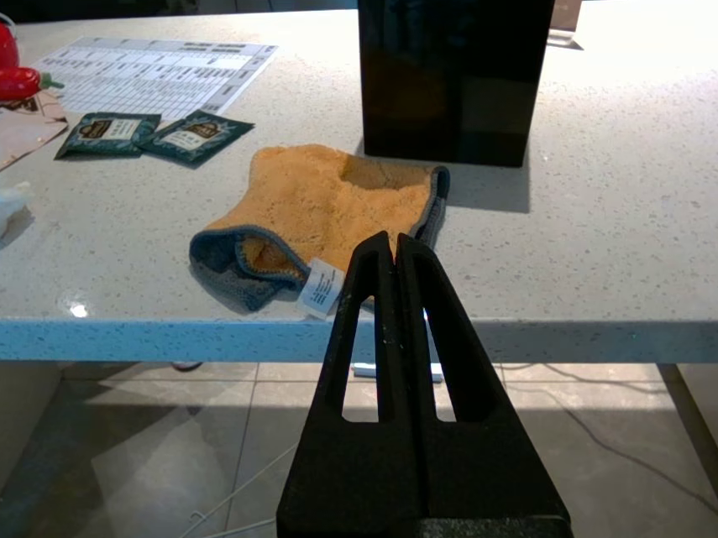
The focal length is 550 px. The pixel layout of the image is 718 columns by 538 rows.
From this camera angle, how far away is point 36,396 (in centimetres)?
137.4

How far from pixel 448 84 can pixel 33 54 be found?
0.580 meters

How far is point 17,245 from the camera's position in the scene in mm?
382

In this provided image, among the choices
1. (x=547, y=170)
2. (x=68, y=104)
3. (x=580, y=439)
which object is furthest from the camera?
(x=580, y=439)

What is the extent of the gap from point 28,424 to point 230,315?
132.8 cm

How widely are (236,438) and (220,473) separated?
9.5cm

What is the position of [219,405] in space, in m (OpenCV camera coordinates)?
(-0.364, 0.356, 1.383)

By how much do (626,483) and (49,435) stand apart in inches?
54.54

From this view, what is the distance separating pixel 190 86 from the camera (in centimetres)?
59.8

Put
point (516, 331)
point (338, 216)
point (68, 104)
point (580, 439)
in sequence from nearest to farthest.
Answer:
point (516, 331), point (338, 216), point (68, 104), point (580, 439)

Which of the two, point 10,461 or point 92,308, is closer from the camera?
point 92,308

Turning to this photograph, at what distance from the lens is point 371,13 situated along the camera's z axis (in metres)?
0.395

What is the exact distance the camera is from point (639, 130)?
0.489m

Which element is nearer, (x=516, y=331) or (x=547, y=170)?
(x=516, y=331)

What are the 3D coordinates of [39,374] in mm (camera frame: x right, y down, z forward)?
(-839, 278, 1375)

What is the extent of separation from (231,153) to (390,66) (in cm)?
16.2

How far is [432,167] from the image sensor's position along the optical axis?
429 mm

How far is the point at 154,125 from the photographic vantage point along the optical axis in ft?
1.704

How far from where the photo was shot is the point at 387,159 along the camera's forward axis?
0.472 meters

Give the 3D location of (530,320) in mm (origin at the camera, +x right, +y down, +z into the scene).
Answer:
(103, 31, 327)

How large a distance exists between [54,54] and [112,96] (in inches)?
7.25

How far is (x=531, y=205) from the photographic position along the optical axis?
412mm

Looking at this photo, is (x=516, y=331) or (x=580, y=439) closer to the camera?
(x=516, y=331)
